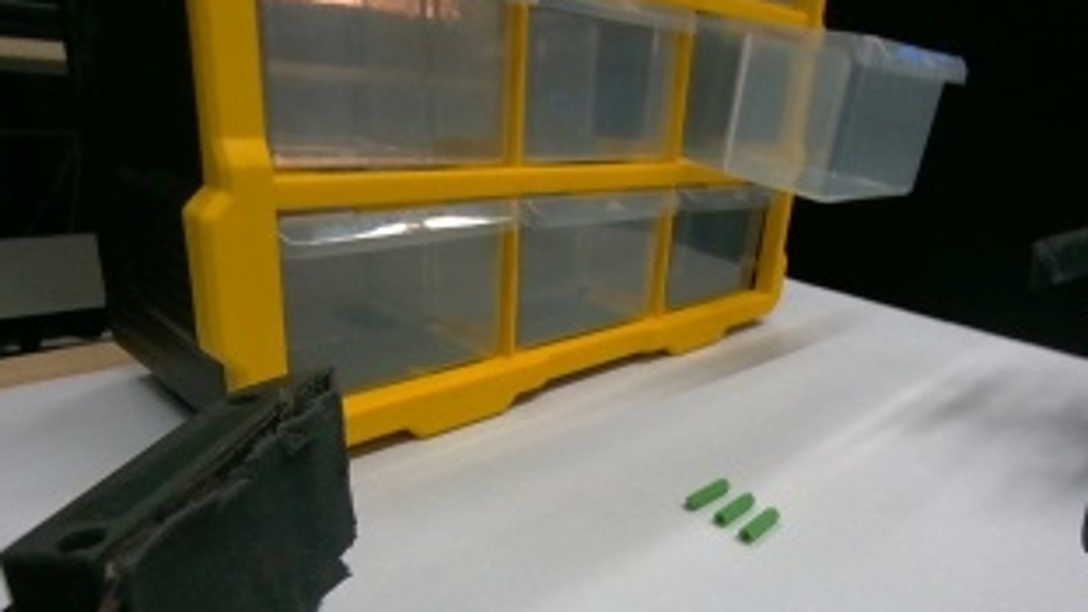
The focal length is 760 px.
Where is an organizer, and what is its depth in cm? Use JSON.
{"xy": [442, 208], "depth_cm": 32.7}
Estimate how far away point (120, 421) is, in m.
0.34
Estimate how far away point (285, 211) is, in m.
0.28
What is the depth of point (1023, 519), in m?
0.34
